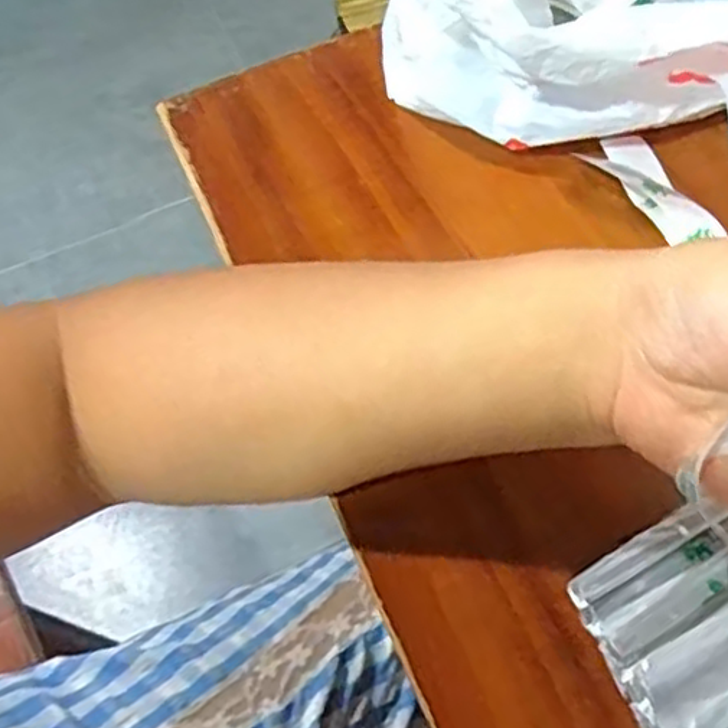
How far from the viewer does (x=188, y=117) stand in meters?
0.437

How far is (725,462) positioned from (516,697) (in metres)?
0.117

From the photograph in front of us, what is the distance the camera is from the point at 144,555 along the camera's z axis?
1.087 metres

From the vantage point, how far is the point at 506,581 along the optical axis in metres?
0.315

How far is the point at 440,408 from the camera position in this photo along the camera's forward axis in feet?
0.900

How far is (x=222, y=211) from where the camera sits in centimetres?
40.7

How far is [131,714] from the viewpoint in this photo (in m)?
0.496

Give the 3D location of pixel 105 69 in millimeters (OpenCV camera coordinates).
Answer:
(-442, -512, 1457)

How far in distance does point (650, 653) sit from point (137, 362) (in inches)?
7.83

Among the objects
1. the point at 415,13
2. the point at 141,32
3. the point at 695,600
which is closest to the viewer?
the point at 695,600

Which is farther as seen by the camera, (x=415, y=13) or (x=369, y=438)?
(x=415, y=13)

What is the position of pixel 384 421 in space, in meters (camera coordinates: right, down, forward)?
(0.008, 0.017, 0.284)

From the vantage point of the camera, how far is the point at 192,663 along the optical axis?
20.39 inches

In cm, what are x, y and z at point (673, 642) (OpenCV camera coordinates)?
(9.9, 8.6, 27.8)

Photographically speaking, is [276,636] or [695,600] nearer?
[695,600]

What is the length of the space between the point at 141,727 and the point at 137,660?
0.125 feet

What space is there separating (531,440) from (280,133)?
228 mm

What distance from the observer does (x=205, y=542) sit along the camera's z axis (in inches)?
43.21

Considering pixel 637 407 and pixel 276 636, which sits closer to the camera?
pixel 637 407

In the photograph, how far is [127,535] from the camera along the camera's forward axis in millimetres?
1081

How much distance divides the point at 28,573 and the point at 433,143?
83.2cm

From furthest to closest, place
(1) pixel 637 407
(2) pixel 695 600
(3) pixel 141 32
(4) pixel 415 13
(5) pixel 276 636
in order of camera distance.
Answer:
(3) pixel 141 32 → (5) pixel 276 636 → (4) pixel 415 13 → (2) pixel 695 600 → (1) pixel 637 407

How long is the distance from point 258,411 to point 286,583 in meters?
0.306
